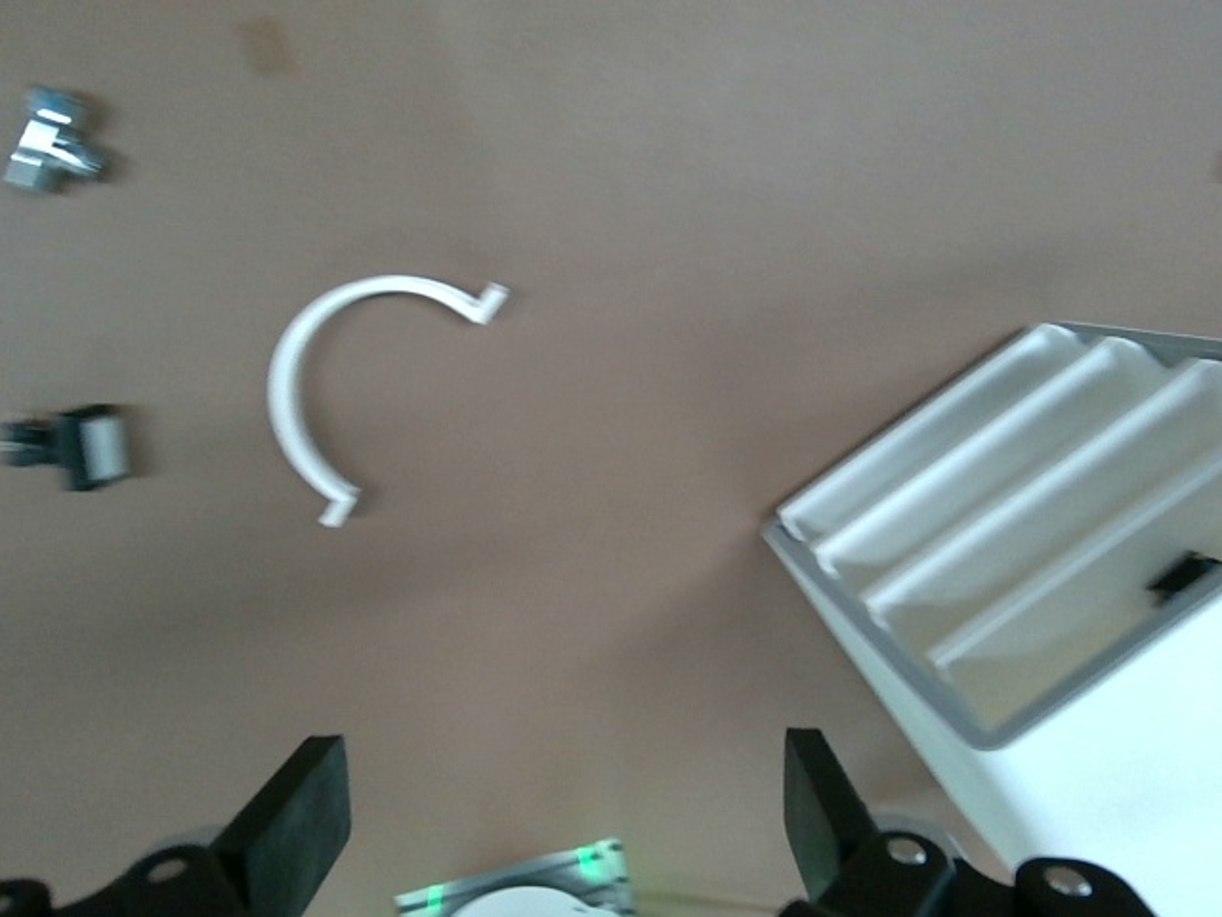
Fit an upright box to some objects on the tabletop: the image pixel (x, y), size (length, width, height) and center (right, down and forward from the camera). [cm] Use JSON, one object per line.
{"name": "white curved plastic part", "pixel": [293, 436], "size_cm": [19.4, 9.8, 2.0], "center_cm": [-16.6, -5.8, 48.8]}

